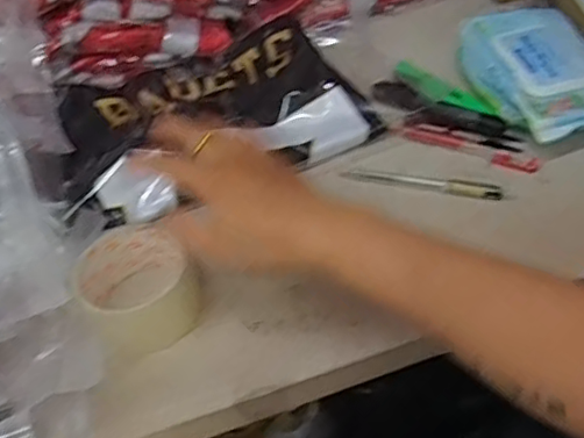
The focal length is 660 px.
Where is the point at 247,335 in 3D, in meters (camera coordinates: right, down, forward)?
(-0.032, 0.083, 0.469)

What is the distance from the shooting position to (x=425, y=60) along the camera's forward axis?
714mm

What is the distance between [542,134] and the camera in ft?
1.737

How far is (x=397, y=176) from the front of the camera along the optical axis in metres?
0.545

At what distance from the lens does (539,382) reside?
354 millimetres

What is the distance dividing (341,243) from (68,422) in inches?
7.82

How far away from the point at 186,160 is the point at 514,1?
0.455 metres

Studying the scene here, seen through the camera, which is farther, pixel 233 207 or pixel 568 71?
pixel 568 71

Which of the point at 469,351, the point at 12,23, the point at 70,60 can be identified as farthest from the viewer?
the point at 70,60

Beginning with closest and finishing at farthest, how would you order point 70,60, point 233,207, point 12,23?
1. point 233,207
2. point 12,23
3. point 70,60

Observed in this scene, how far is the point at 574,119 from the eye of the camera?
1.764ft

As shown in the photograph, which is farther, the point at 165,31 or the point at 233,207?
the point at 165,31

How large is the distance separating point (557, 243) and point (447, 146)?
0.413 feet

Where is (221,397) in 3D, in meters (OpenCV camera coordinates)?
(-0.047, 0.118, 0.434)

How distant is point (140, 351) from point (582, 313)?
29.5 centimetres

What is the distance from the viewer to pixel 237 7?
66.9 centimetres

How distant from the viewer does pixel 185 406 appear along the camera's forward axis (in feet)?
1.436

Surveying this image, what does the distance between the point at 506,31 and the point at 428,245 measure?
0.319 meters

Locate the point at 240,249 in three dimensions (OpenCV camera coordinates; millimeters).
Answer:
(-32, 19, 405)

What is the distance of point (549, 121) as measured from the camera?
53.4 cm

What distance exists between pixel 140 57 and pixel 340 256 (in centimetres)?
39.9

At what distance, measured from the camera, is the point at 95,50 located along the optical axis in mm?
661

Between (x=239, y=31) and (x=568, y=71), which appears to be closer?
(x=568, y=71)
